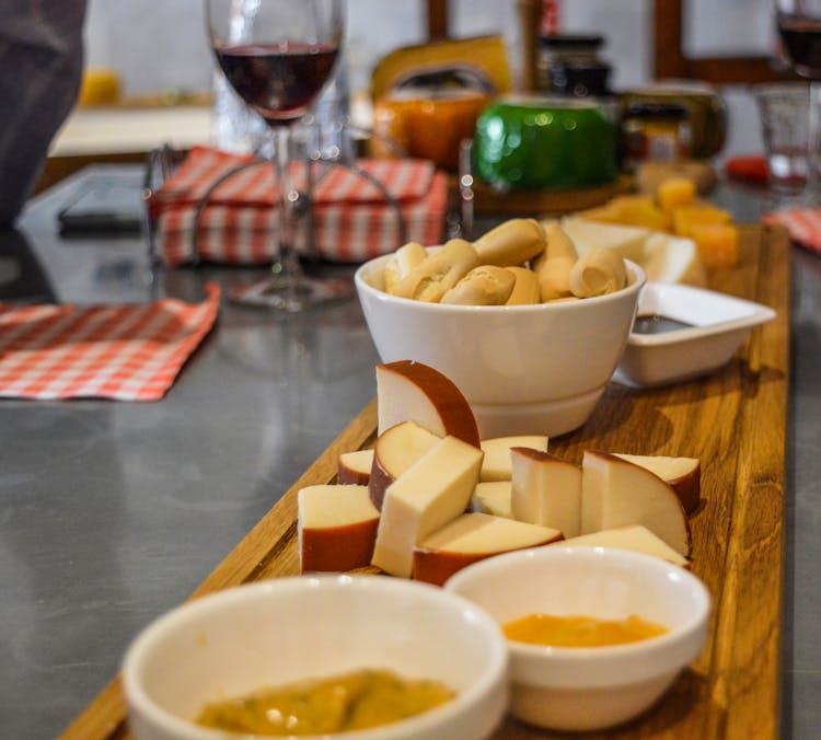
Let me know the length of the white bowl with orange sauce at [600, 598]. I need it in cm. 8.4 centimeters
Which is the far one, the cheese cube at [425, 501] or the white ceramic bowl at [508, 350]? The white ceramic bowl
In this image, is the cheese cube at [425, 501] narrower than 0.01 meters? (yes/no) No
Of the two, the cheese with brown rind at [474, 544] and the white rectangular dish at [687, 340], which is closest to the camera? The cheese with brown rind
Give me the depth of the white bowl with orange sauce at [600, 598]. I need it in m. 0.653 meters
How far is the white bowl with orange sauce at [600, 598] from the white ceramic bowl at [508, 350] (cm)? 20.3 centimeters
